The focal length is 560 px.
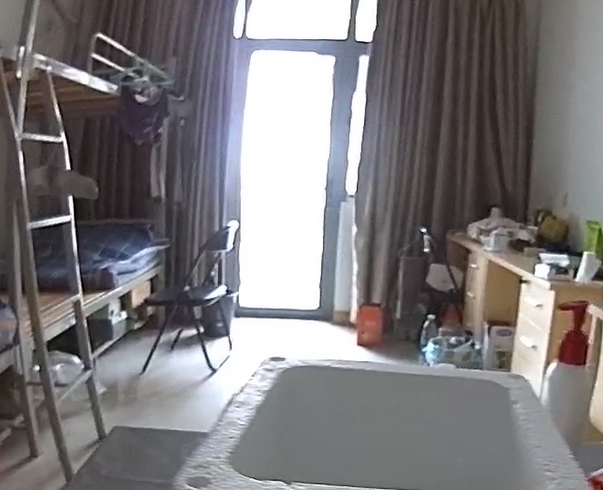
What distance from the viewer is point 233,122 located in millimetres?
3897

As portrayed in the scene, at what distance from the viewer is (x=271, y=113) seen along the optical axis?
13.195 feet

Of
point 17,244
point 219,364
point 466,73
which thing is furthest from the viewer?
point 466,73

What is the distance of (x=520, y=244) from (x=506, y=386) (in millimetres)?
2778

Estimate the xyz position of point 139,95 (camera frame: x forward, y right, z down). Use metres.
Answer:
(2.966, -0.914, -0.848)

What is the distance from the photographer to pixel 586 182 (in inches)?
110.69

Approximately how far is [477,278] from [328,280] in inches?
56.39

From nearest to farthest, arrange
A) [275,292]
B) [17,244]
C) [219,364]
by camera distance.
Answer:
[17,244], [219,364], [275,292]

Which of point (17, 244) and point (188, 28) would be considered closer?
point (17, 244)

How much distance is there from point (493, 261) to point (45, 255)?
99.57 inches

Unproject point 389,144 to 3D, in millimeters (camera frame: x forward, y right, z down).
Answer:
(3830, 586, -702)

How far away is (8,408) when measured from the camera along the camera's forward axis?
84.25 inches

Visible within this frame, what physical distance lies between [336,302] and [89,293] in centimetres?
185.3

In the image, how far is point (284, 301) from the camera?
163.42 inches

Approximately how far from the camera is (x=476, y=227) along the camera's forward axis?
323.6cm

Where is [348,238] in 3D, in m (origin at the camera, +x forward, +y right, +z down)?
(4.043, 0.331, -0.045)

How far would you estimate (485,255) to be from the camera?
2.682 m

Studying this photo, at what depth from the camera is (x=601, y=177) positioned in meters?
2.613

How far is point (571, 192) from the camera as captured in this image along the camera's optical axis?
3.000 meters

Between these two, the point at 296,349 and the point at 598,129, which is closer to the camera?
the point at 598,129

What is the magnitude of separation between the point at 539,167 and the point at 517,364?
188.7 cm

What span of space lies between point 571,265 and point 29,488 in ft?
7.142

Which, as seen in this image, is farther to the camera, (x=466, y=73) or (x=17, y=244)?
(x=466, y=73)
